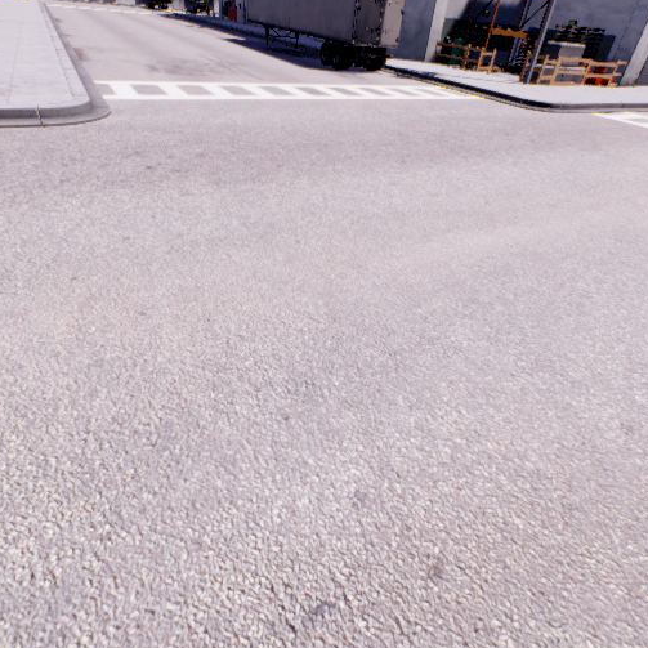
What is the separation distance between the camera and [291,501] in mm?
2543

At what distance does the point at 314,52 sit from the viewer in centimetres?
2724

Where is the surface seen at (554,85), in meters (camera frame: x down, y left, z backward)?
(-12.44, -12.02, -21.24)

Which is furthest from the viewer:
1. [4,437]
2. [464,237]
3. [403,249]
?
[464,237]

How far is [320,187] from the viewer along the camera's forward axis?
6.95 m

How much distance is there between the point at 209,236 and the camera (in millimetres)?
5190

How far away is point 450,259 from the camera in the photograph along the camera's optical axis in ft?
17.3

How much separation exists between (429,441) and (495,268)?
3.02 metres

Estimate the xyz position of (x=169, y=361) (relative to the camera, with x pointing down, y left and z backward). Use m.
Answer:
(0.30, 1.27, -3.39)

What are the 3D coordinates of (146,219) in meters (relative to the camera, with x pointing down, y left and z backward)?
(-1.38, 2.34, -5.41)

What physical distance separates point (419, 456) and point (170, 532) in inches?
64.4

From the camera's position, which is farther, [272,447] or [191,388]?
[191,388]

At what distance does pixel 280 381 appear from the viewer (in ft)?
10.9

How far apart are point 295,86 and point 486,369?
1507 cm

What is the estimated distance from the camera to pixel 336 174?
7.56 meters

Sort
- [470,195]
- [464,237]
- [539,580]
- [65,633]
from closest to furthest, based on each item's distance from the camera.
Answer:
[65,633] < [539,580] < [464,237] < [470,195]

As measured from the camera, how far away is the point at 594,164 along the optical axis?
9.88 meters

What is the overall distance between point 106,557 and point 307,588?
108cm

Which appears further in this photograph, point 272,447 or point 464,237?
point 464,237

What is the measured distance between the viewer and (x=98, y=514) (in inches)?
93.7

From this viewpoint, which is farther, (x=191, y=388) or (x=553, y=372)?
(x=553, y=372)

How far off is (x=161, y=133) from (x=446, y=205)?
6198 millimetres

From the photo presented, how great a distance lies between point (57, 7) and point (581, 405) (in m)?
64.2
